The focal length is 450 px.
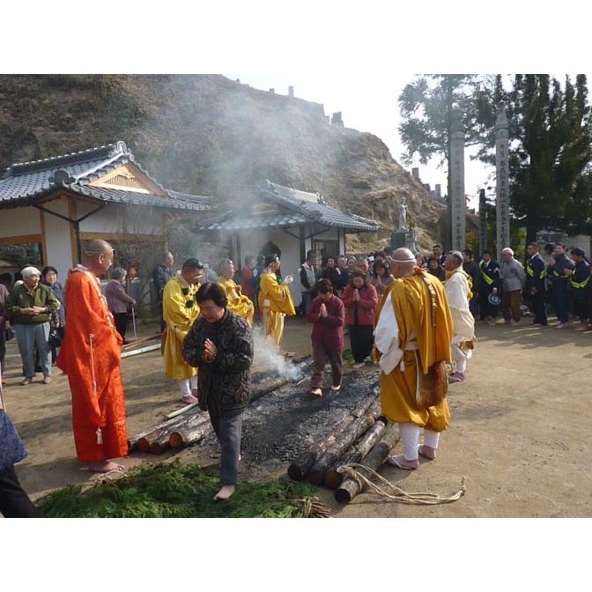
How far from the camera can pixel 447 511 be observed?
10.5 feet

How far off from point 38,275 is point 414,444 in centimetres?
613

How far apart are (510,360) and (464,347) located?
5.56 feet

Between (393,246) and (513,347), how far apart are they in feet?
30.3

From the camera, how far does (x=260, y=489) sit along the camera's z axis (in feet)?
11.5

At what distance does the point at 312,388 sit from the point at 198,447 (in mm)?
1982

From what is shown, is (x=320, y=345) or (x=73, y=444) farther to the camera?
(x=320, y=345)

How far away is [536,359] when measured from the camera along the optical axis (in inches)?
294

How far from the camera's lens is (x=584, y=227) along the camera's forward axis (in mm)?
15977

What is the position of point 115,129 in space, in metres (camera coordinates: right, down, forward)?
(-14.27, -13.15, 35.62)

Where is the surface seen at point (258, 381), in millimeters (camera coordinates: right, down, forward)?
(-534, 1224, 6410)

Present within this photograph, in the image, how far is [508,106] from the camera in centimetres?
1594

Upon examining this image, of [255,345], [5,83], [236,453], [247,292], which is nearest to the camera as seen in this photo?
[236,453]

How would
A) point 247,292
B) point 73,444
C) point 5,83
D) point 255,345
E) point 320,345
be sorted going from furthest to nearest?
point 5,83 > point 247,292 > point 255,345 > point 320,345 > point 73,444

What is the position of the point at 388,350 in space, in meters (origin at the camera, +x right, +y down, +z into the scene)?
(0.76, 0.45, 3.72)

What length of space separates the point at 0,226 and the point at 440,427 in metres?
13.5

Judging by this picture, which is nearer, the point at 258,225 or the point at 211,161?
the point at 258,225

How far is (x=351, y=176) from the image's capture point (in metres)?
45.2

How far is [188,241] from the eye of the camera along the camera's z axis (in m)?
18.3

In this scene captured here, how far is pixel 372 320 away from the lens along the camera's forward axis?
7203 millimetres

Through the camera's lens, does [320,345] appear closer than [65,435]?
No

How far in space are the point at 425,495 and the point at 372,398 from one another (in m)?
1.97

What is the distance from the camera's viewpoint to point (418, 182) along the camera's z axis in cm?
5053
